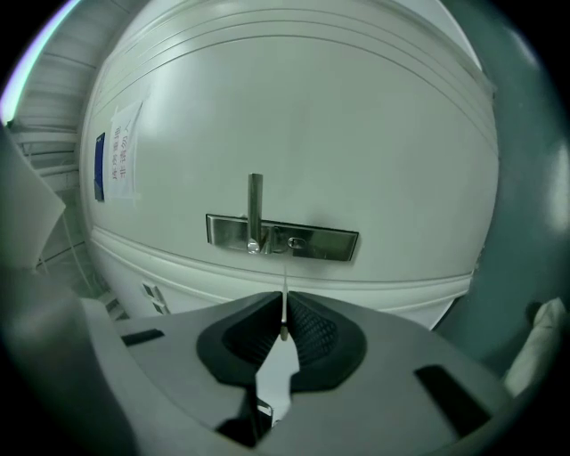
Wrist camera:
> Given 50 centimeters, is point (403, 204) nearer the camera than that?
yes
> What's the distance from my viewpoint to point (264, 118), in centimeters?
20.5 centimeters
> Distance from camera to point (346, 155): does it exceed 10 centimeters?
yes
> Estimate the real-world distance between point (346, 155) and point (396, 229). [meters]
0.200 meters
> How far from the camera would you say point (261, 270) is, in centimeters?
30.0 centimeters
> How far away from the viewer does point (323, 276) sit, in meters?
0.300 meters
